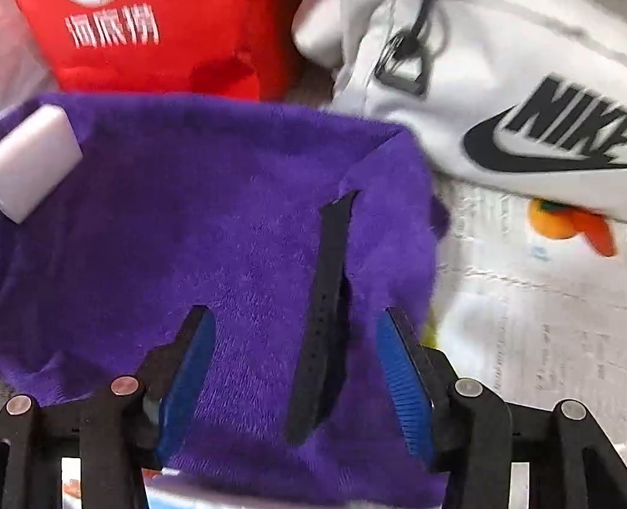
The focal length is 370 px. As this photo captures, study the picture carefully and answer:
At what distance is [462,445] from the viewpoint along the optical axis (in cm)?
6.7

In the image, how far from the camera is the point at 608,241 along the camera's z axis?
0.709 ft

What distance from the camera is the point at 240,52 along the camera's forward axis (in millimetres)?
212

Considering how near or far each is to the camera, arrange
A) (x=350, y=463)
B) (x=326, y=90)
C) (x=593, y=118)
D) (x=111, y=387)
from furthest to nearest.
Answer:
(x=326, y=90), (x=593, y=118), (x=350, y=463), (x=111, y=387)

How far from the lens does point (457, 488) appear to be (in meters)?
0.056

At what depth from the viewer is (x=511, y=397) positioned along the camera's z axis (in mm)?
172

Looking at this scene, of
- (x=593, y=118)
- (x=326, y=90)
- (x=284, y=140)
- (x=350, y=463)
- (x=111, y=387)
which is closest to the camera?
(x=111, y=387)

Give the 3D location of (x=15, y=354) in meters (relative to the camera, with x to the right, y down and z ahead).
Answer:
(-0.183, 0.068, 0.171)

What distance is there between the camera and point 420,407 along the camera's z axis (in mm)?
79

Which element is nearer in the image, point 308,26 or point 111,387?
point 111,387

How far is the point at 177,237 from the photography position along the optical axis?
0.219 meters

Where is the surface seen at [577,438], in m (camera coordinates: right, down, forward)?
(0.056, 0.041, 0.058)

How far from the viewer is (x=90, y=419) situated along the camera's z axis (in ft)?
0.204

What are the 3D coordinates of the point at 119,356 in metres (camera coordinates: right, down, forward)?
(-0.107, 0.059, 0.182)

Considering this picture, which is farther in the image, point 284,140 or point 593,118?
point 284,140

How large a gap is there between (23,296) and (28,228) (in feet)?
0.183

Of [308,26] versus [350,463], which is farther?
[308,26]

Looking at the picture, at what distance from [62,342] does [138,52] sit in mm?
206

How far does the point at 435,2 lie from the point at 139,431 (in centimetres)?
21.9

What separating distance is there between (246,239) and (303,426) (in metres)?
0.112

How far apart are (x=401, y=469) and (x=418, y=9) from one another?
0.223 meters

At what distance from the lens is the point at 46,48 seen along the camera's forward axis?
0.232 m

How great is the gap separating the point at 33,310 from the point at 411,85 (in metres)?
0.273
